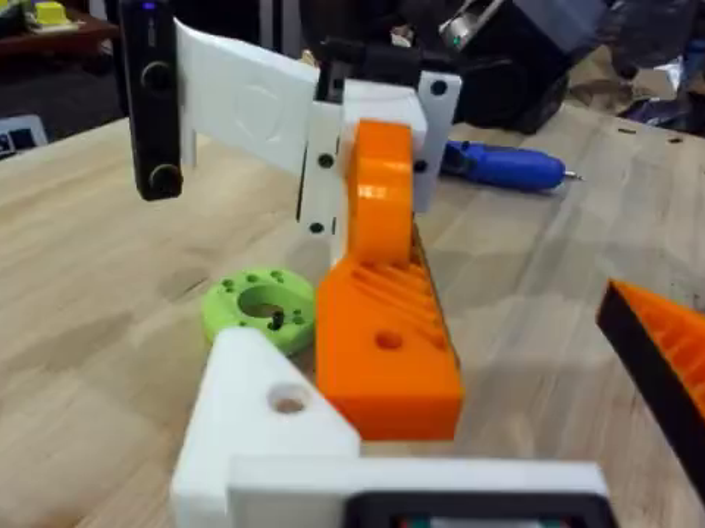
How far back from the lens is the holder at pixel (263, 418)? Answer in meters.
Maybe 0.127 m.
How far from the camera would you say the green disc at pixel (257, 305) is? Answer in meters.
Looks like 0.420 m.
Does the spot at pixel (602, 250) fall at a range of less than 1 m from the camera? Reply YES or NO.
YES
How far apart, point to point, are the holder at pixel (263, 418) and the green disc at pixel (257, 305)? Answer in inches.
About 11.7 in apart.
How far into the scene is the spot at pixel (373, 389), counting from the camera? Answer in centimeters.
The camera is 13.2 cm from the spot at pixel (373, 389).
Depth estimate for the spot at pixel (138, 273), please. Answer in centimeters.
Roughly 44.8 cm.
